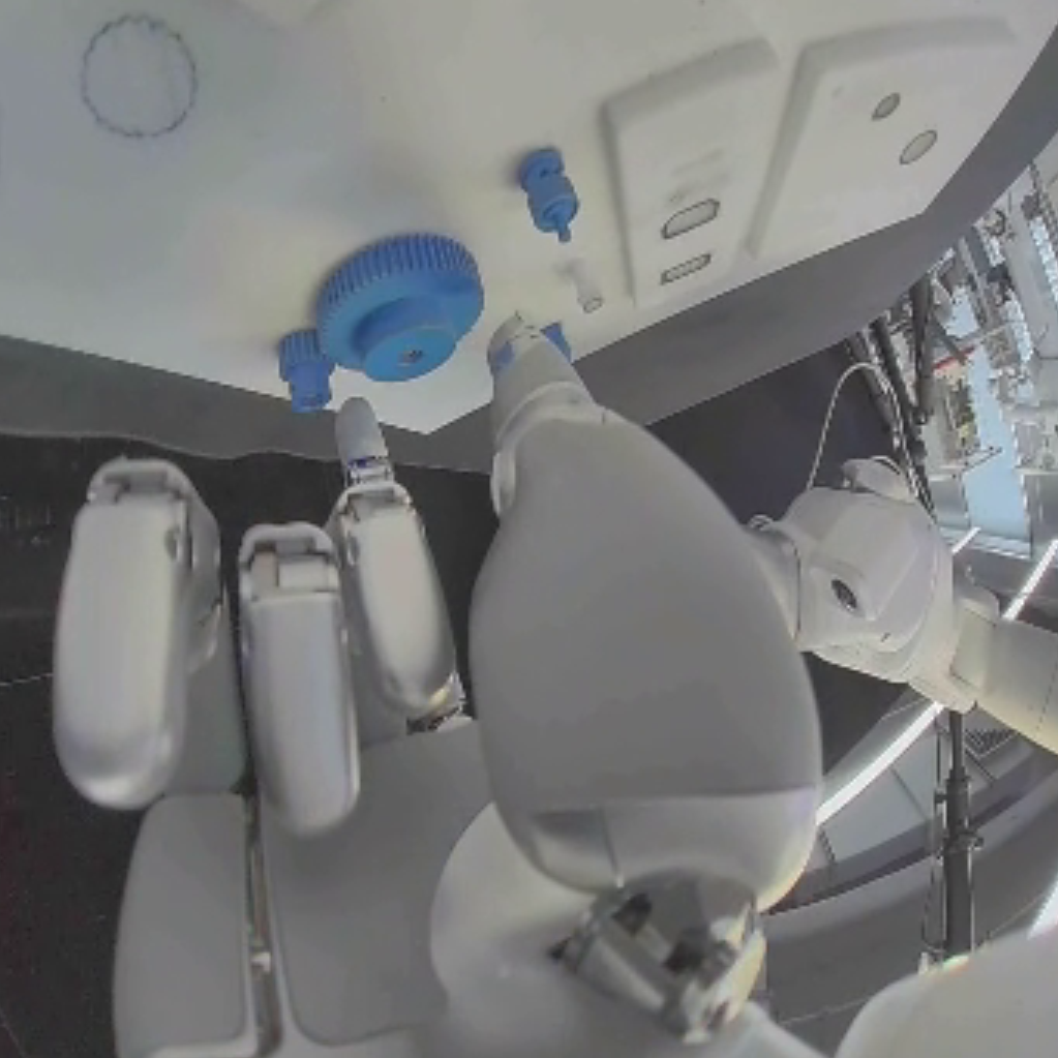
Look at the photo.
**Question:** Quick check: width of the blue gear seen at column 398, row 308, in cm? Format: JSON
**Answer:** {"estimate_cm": 5.5}

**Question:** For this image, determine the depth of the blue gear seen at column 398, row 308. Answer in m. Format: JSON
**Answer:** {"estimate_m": 0.128}

